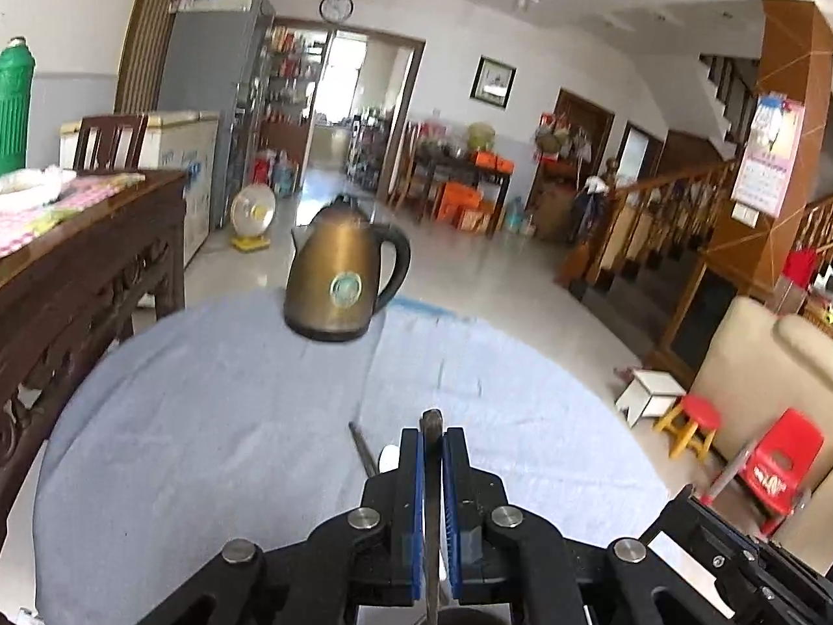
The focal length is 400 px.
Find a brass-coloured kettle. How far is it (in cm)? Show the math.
Location: (334, 274)
Opposite edges: (296, 332), (370, 221)
Apparent size = sqrt((370 - 296)^2 + (332 - 221)^2) = 133 px
Real size ≈ 22.2 cm
Distance from the camera = focal length * real size / apparent size = 400 * 22.2 / 133 = 66.8 cm
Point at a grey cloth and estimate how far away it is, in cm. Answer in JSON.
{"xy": [207, 432], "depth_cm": 42.0}
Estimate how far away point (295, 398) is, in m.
0.517
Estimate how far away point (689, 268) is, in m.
2.789
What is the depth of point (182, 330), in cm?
57.2
